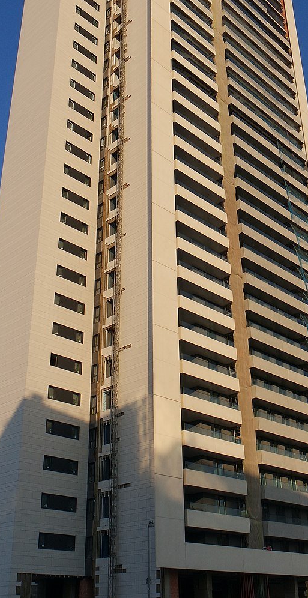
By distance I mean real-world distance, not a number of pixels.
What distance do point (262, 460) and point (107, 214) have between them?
24627mm

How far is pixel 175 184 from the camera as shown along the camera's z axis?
55.9m

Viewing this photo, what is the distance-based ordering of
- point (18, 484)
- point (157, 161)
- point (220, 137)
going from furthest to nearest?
point (220, 137) > point (157, 161) > point (18, 484)

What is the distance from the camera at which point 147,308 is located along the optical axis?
48.4 m

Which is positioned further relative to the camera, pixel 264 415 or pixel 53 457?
pixel 264 415

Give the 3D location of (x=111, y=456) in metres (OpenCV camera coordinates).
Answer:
(-3.00, 11.23, 46.90)

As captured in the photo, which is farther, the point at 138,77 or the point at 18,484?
the point at 138,77

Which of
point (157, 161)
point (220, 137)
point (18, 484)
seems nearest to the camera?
point (18, 484)

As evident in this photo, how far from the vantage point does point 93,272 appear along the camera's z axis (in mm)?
55946

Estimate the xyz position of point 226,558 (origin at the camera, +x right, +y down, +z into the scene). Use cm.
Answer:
(509, 1827, 4636)

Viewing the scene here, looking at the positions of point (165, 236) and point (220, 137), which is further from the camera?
point (220, 137)

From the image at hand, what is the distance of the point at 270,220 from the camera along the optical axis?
6621cm

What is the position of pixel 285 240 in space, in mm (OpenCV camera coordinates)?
(14055, -6265, 69237)

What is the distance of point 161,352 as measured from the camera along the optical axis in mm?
46739

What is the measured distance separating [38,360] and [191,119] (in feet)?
93.5

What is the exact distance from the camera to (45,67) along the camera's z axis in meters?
61.8

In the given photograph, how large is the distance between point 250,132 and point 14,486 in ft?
143

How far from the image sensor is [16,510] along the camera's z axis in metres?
43.6

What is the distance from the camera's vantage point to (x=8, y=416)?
47494 millimetres

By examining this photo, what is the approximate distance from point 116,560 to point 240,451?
12.8m

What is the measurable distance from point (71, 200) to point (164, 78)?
1424 centimetres

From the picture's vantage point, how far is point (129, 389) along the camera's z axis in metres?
47.5

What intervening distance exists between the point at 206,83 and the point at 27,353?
34.1 metres
